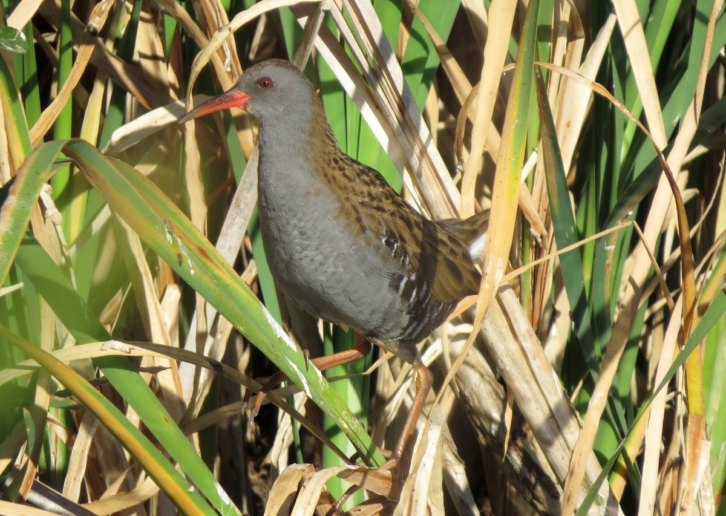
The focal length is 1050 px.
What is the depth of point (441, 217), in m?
0.557
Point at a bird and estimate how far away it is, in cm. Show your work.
Pixel: (348, 230)
Edges: (243, 73), (432, 381)
Span in pixels = √((432 − 243)² + (381 − 73)²) = 361 px
Actual span ≈ 17.5 cm
Depth = focal length × actual span ÷ span in pixels = 1050 × 17.5 ÷ 361 = 50.9 cm
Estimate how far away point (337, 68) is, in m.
0.514
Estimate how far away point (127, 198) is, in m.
0.363
